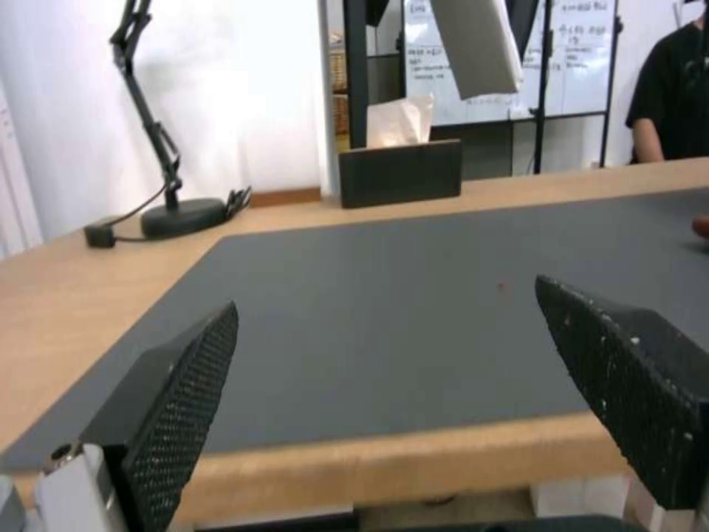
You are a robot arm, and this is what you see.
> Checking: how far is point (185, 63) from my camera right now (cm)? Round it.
about 76 cm
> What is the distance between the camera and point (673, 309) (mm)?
about 293 mm
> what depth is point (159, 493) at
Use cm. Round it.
about 7 cm
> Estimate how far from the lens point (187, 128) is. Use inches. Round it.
about 31 in
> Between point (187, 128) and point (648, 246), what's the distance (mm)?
about 823 mm
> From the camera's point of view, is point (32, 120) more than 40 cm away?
yes
